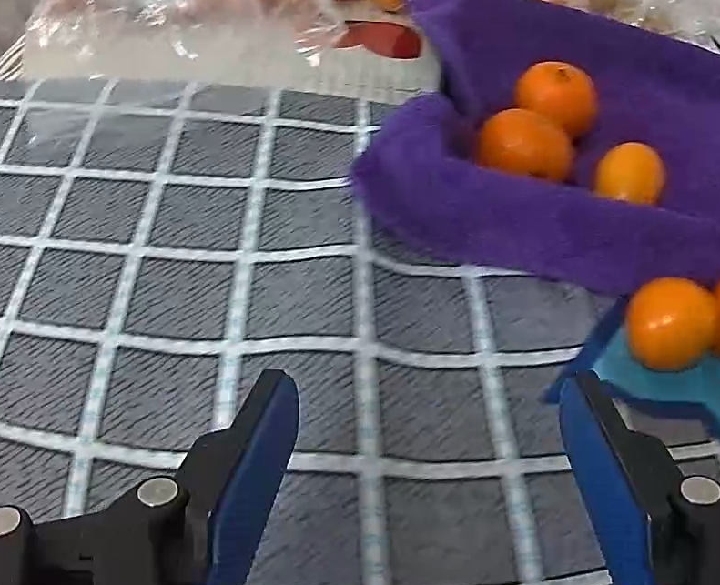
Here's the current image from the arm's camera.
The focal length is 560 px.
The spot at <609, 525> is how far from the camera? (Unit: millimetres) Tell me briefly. Estimated at 80 mm.
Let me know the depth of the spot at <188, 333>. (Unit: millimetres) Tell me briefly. Roughly 178 mm from the viewpoint.
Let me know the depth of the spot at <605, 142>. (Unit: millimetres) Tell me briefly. About 265 mm from the camera.
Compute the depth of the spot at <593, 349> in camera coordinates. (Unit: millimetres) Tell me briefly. 184 mm, roughly.
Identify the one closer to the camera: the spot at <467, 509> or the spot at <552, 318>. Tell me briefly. Going with the spot at <467, 509>.
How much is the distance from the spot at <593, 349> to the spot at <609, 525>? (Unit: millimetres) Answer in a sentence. I'd say 114 mm.
